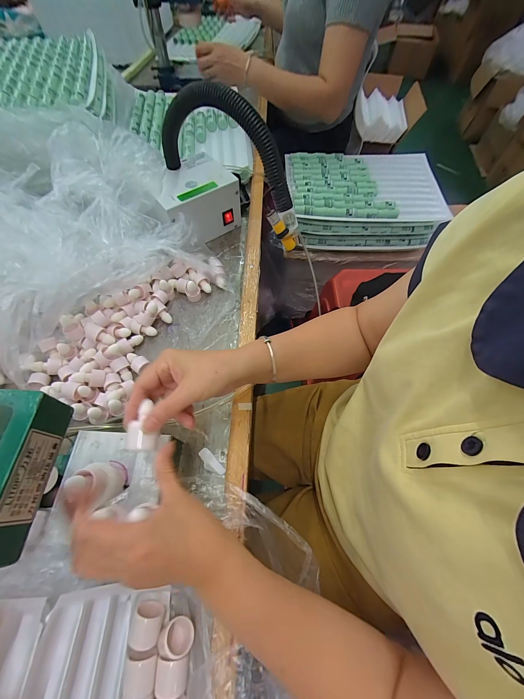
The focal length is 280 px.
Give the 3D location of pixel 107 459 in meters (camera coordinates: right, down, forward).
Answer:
(-0.190, 0.136, 0.340)

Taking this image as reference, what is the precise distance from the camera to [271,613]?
0.23 meters

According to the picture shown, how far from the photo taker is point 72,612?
255 millimetres

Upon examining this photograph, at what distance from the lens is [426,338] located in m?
0.22

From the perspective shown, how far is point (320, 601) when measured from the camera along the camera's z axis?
267 millimetres

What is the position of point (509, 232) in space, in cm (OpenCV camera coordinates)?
(16.3, -7.7, 18.2)

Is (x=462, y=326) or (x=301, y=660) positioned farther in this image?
(x=301, y=660)

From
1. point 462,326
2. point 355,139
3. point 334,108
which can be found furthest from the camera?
point 355,139

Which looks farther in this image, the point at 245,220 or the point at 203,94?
the point at 245,220

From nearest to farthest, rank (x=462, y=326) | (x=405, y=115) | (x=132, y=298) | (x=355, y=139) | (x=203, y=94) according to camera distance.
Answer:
(x=462, y=326) < (x=203, y=94) < (x=132, y=298) < (x=355, y=139) < (x=405, y=115)

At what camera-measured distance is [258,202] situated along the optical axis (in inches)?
24.70

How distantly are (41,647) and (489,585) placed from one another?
1.117ft

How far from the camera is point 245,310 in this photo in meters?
0.48

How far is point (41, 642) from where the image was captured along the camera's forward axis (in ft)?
0.76

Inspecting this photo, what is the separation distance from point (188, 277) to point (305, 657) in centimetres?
52.3

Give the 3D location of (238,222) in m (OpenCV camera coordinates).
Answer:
(-0.052, -0.285, 0.616)

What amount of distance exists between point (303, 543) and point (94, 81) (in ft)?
3.27

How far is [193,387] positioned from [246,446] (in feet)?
0.46

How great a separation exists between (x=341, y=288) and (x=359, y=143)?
32.70 inches

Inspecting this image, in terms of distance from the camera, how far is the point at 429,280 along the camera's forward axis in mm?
231

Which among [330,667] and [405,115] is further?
[405,115]

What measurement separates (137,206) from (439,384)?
1.758 ft

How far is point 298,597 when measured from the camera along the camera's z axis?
0.26 meters
